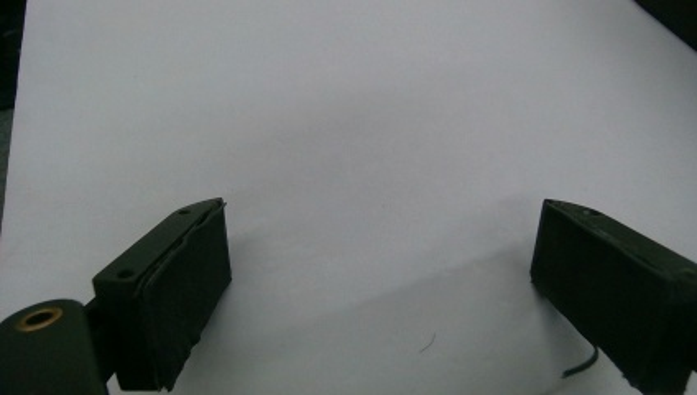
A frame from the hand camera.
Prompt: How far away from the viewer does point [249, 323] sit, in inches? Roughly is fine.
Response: 4 inches

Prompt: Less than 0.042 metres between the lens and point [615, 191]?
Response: nope

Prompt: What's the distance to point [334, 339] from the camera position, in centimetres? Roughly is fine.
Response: 9 centimetres

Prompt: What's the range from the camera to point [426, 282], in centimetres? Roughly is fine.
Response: 10 centimetres

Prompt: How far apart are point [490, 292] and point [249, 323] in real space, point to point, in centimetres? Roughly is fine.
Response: 7 centimetres

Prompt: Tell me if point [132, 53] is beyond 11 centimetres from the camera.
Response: yep

